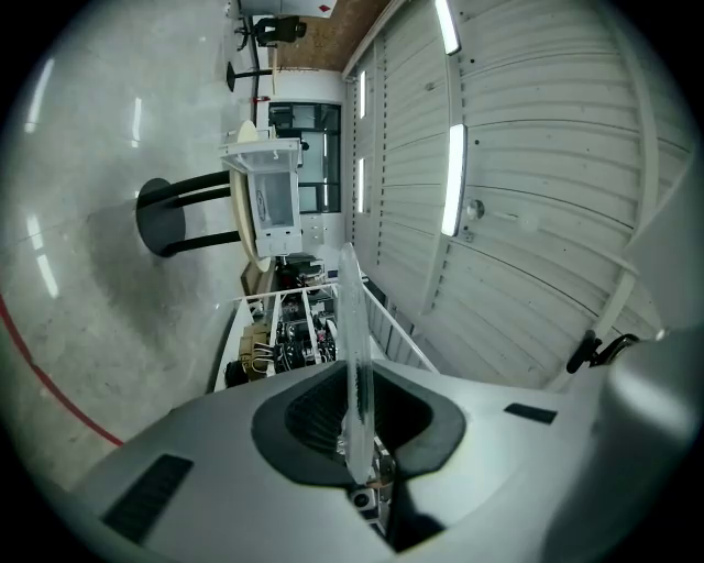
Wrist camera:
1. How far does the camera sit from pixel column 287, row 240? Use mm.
The distance between the camera and pixel column 287, row 240 comes out to 886 mm.
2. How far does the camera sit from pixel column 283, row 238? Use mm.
The distance between the camera and pixel column 283, row 238 comes out to 876 mm.
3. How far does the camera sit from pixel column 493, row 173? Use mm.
The distance between the camera and pixel column 493, row 173 comes out to 1399 mm.
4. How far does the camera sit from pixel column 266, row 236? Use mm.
The distance between the camera and pixel column 266, row 236 comes out to 846 mm.
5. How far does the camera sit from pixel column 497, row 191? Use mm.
The distance between the camera and pixel column 497, row 191 comes out to 1424 mm.
